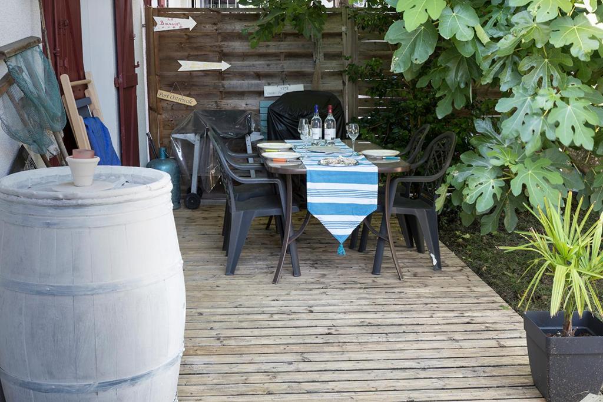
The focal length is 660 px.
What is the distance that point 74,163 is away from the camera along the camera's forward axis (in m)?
2.12

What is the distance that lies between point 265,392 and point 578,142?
1.74m

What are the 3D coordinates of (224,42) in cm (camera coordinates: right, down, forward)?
(-75, -155, 646)

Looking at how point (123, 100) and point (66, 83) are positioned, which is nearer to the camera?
point (66, 83)

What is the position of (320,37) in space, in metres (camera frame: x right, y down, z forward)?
(0.17, -1.46, 5.93)

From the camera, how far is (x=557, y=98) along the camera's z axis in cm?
300

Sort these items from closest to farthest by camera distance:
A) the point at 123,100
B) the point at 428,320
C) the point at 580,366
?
1. the point at 580,366
2. the point at 428,320
3. the point at 123,100

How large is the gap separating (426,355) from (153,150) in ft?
13.1

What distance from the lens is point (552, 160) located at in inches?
131

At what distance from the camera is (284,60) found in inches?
257

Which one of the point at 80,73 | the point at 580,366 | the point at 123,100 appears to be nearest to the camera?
the point at 580,366

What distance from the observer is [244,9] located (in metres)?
6.38

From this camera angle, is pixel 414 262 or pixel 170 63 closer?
pixel 414 262

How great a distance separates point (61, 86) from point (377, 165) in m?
1.99

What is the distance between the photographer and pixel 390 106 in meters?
6.22

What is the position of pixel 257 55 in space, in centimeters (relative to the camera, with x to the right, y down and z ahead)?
(-44, -144, 653)

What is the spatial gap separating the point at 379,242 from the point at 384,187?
37cm

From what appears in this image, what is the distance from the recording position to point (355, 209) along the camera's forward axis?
397 centimetres

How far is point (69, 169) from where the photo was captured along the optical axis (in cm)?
241

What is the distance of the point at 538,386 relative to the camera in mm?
2736

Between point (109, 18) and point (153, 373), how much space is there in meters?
3.83

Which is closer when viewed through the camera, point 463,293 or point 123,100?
point 463,293

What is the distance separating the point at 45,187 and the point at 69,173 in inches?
8.7
